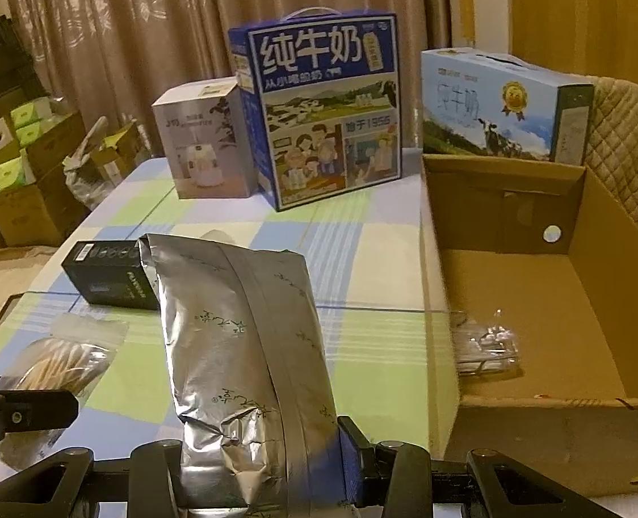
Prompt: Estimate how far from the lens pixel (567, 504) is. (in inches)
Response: That's 2.3in.

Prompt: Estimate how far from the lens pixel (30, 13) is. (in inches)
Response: That's 57.0in.

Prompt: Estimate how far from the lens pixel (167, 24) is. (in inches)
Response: That's 58.0in.

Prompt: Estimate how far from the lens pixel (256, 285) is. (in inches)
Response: That's 5.5in.

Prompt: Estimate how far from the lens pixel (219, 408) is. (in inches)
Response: That's 4.3in.

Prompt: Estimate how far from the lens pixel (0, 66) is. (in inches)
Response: That's 56.6in.

